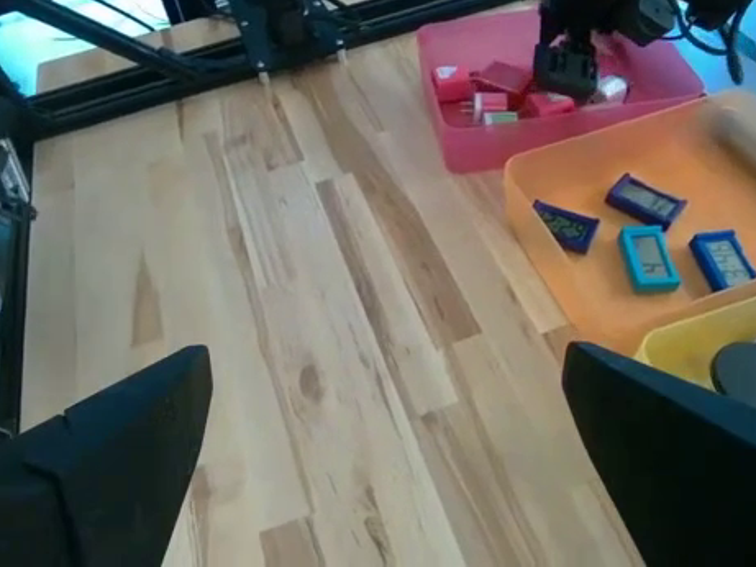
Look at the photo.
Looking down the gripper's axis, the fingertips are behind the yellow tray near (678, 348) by 25.2 centimeters.
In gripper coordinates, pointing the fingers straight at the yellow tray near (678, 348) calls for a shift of 23.6 centimeters to the right and 13.5 centimeters down.
